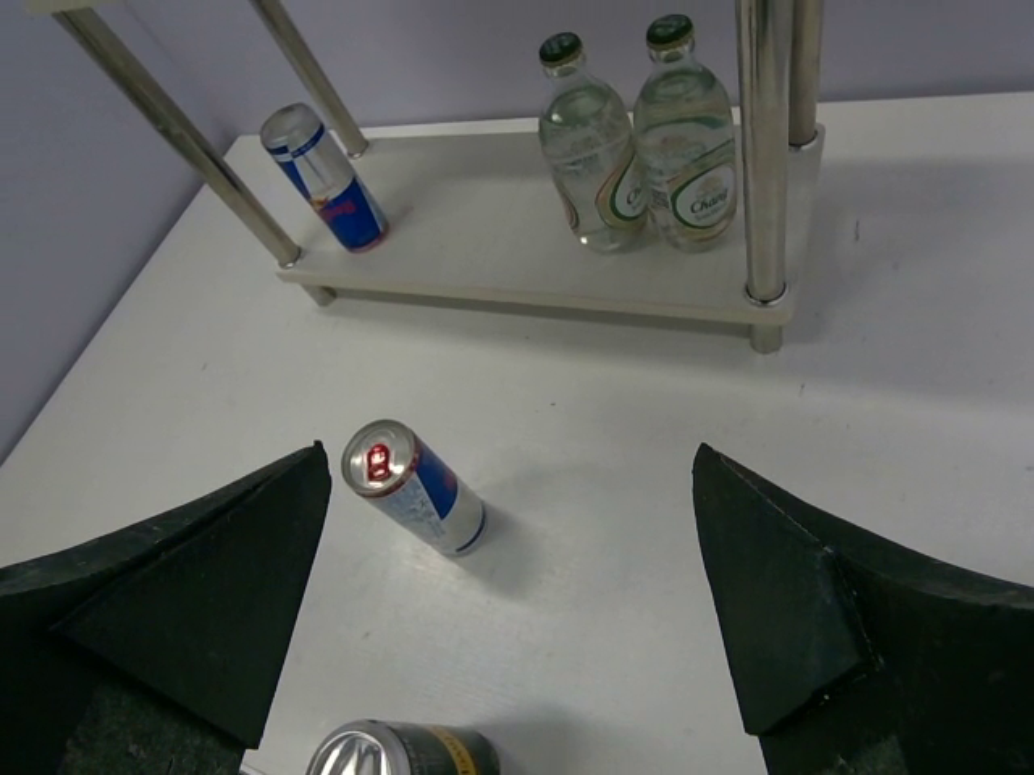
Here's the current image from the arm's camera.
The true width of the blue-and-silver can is five centimetres.
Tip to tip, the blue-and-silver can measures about fourteen centimetres.
